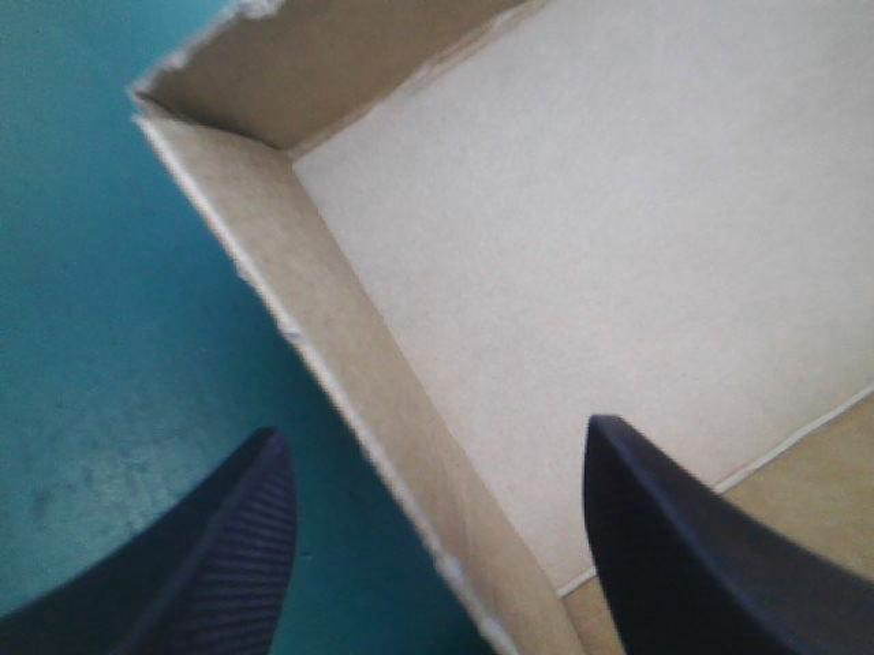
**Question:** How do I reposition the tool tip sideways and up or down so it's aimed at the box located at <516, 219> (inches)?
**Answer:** right 1.2 / up 0.5

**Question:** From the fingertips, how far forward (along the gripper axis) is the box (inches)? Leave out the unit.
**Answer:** 5.1

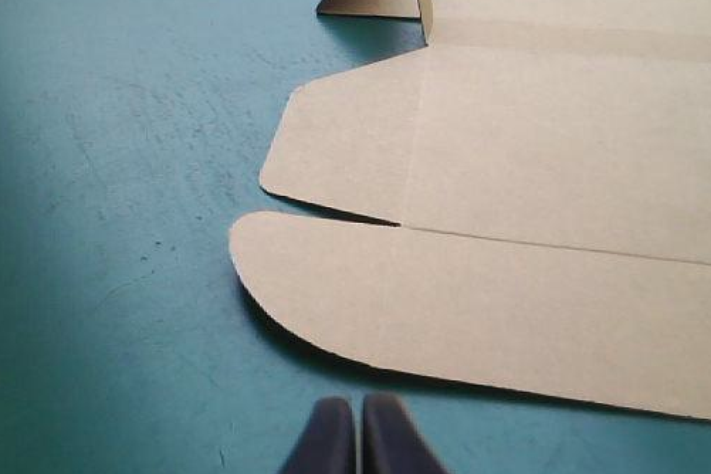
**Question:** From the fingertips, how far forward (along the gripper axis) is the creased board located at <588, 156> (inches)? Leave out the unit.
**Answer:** 14.0

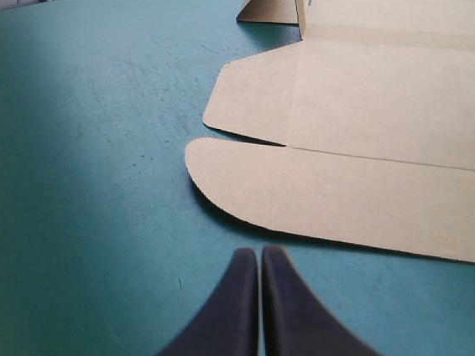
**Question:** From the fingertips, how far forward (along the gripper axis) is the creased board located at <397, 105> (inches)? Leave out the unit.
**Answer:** 14.1

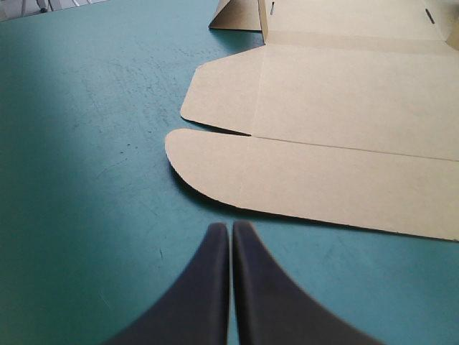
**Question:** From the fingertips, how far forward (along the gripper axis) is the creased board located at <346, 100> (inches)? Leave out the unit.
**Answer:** 14.0

